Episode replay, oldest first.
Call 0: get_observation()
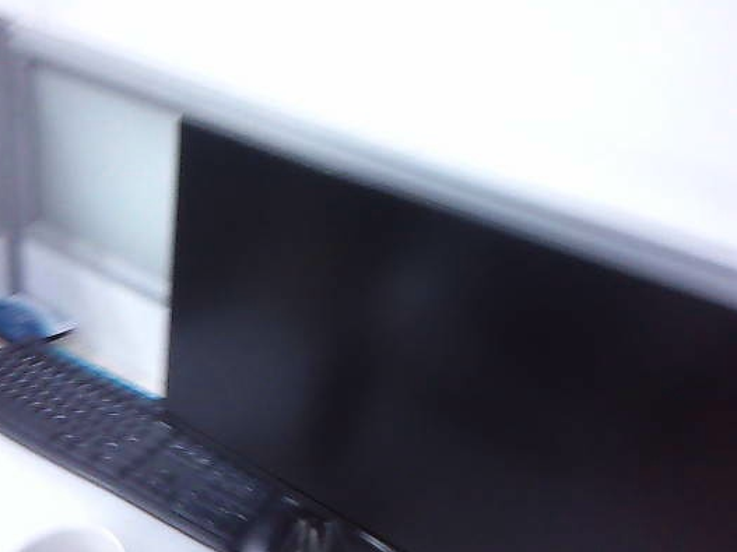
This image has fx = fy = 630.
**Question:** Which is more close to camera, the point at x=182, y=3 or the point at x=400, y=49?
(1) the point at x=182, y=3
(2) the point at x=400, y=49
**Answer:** (2)

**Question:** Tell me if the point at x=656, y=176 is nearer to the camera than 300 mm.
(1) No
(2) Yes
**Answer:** (1)

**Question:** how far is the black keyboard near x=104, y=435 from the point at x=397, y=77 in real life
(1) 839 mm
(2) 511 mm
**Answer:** (2)

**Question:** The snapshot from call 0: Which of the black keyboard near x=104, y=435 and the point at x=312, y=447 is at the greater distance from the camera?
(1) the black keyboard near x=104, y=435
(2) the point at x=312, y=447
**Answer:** (1)

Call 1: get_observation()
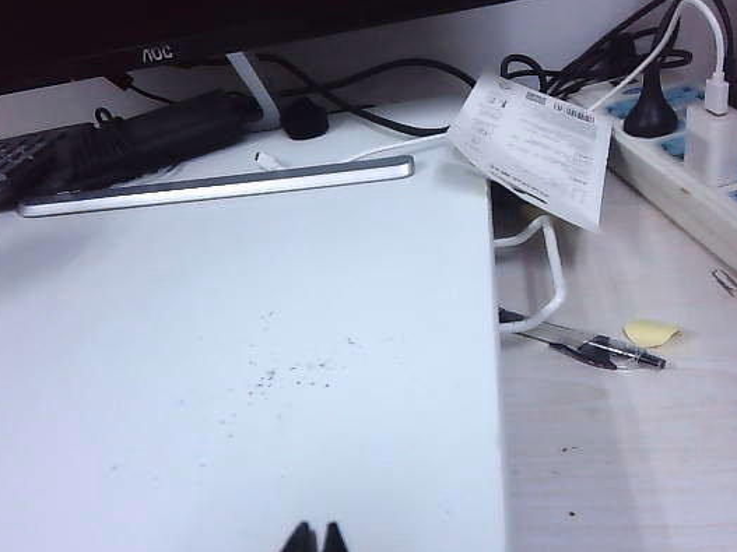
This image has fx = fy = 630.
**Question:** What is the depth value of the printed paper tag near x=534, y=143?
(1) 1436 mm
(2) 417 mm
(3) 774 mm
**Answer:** (2)

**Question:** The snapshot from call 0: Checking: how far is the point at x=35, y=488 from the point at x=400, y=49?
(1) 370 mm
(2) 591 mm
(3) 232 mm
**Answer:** (2)

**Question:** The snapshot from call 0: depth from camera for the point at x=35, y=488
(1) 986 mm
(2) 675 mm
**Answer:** (2)

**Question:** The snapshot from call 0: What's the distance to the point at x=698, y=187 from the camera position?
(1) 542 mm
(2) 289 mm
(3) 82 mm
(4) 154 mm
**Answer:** (1)

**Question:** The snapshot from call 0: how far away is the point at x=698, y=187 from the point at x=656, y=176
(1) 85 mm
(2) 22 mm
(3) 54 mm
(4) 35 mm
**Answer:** (4)

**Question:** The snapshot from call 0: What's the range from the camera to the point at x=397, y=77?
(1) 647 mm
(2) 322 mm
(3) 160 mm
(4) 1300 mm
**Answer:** (1)

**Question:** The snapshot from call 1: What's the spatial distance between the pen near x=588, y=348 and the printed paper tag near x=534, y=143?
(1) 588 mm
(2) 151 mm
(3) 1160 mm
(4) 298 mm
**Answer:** (2)

